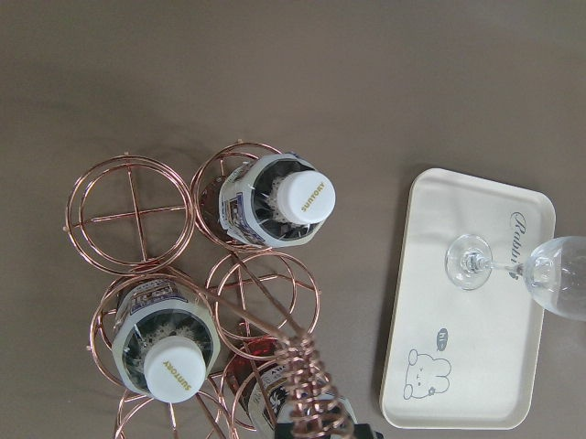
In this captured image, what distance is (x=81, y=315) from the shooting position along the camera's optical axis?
0.400 m

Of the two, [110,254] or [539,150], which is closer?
[110,254]

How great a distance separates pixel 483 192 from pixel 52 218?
0.486m

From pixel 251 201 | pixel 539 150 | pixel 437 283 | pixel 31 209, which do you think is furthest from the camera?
pixel 539 150

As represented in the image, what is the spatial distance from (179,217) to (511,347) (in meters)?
0.451

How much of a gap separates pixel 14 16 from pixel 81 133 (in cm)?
11.6

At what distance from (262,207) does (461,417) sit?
421 millimetres

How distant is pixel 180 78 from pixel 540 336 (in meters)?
0.552

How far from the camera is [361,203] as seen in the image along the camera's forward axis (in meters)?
0.488

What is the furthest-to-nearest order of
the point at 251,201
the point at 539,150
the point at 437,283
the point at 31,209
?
1. the point at 539,150
2. the point at 437,283
3. the point at 31,209
4. the point at 251,201

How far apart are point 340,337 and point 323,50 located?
1.054ft

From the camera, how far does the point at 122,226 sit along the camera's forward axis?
0.410 metres

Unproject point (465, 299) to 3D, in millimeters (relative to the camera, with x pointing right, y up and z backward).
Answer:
(215, -97, -532)

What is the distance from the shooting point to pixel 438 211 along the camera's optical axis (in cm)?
51.8

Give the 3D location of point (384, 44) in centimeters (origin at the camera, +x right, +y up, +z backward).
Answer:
(10.5, 20.7, -49.6)

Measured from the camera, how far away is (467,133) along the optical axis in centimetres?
53.2

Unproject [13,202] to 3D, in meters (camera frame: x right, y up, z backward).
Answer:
(-0.252, 0.018, -0.382)

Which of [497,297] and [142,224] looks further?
[497,297]

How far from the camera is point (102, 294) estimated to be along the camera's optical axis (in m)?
0.405

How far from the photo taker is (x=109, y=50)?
15.97 inches

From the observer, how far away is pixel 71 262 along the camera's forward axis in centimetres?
39.7

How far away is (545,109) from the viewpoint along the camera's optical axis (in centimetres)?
57.0

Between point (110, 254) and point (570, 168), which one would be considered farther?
point (570, 168)
